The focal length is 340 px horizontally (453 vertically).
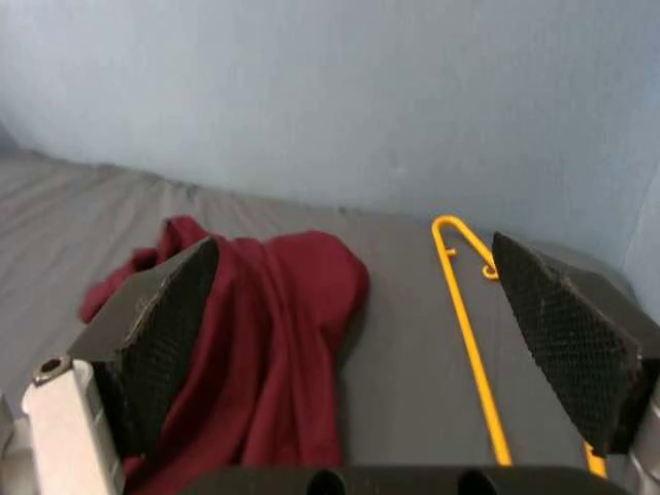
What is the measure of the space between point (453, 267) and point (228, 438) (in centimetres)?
32.4

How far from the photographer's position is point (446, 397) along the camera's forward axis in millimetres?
344

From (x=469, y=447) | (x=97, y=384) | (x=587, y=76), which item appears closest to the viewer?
(x=97, y=384)

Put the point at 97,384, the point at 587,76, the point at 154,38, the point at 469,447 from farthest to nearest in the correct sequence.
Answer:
the point at 154,38
the point at 587,76
the point at 469,447
the point at 97,384

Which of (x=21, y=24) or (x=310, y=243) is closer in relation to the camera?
(x=310, y=243)

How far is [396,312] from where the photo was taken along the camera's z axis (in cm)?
42.3

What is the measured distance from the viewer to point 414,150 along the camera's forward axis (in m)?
0.580

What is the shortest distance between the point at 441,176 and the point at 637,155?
0.256 metres

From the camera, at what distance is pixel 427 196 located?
0.609 meters

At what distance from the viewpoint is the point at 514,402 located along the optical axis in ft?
1.078

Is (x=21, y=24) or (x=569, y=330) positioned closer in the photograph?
(x=569, y=330)

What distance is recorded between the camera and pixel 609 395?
73 millimetres

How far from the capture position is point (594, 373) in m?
0.077

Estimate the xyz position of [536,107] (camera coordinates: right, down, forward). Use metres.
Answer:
(0.300, -0.152, 0.474)

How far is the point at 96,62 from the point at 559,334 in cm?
84.7

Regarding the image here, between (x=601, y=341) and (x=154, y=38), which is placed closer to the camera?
(x=601, y=341)

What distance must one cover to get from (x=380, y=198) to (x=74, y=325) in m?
0.522

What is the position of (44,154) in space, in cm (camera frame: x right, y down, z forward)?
(-79.2, -20.1, 92.7)

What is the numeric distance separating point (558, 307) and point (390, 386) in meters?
0.290

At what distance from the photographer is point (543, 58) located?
17.48 inches

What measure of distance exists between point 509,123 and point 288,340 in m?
0.404

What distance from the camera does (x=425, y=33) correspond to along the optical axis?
0.479 m

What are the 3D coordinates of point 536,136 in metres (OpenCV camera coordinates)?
(0.310, -0.125, 0.490)
